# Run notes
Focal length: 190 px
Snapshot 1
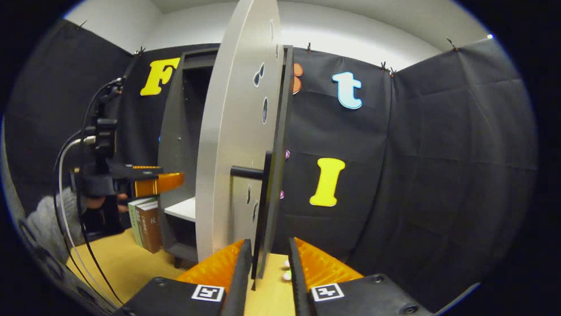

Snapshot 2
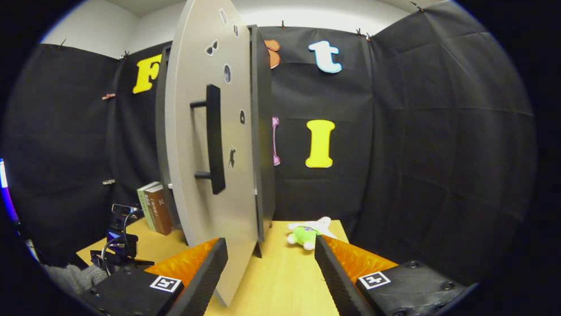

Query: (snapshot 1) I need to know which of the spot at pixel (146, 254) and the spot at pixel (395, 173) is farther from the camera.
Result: The more distant is the spot at pixel (395, 173).
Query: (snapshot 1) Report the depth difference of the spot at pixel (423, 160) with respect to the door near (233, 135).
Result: That's about 531 mm.
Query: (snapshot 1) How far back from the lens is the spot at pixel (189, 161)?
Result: Its depth is about 596 mm.
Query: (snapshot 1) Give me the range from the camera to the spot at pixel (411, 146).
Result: Depth: 736 mm.
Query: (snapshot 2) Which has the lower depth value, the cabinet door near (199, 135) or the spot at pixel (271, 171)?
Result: The cabinet door near (199, 135).
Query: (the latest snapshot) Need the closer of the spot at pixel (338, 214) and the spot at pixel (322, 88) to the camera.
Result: The nearer one is the spot at pixel (322, 88).
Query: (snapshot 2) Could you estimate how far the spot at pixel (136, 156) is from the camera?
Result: It's about 859 mm away.
